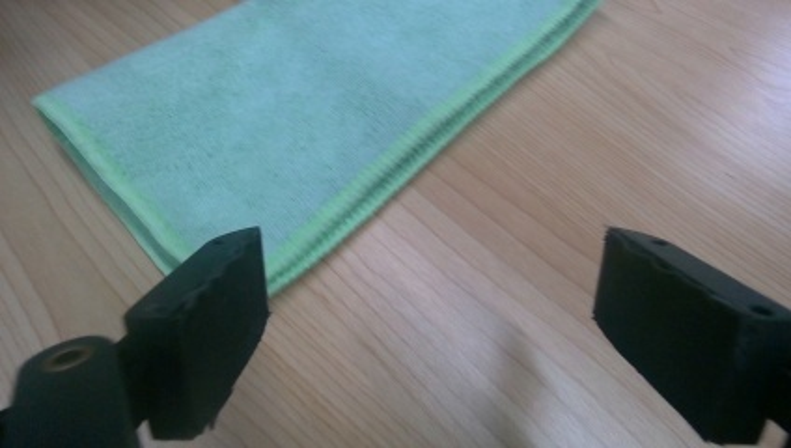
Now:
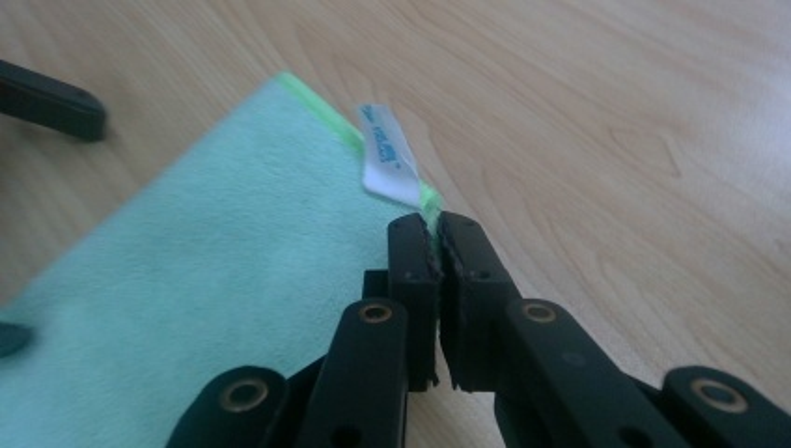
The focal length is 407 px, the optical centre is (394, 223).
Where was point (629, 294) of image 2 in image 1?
[631, 74]
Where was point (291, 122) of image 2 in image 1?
out of view
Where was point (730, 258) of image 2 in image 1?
[699, 56]
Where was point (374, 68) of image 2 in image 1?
out of view
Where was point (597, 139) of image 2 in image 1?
out of view
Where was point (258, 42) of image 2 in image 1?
out of view
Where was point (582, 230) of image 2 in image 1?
[594, 40]
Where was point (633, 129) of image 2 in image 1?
out of view
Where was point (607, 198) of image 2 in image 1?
[609, 23]
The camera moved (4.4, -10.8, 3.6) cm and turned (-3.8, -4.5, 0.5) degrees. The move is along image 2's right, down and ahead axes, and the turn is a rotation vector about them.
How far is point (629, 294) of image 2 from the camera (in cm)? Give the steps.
Match in image 1: (631, 74)
Lens distortion: small
Corrected for the turn = (631, 74) rotated by (3.8, 4.5, -0.5) degrees = (682, 31)
Shift in y = 31 - 294 = -263 px
Pixels from centre = 31 - 223 = -192 px
Depth = (focal length * move down - pixels from centre * move ahead) / shift = (407 * (-10.8) - (-192) * 3.6) / (-263) = (-4395.6 - (-691.2)) / (-263) = -3704.4 / (-263) = 14.1 cm
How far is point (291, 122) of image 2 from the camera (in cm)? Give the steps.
Match in image 1: out of view, so can't triangulate
Depth by eye ~ 17.8 cm
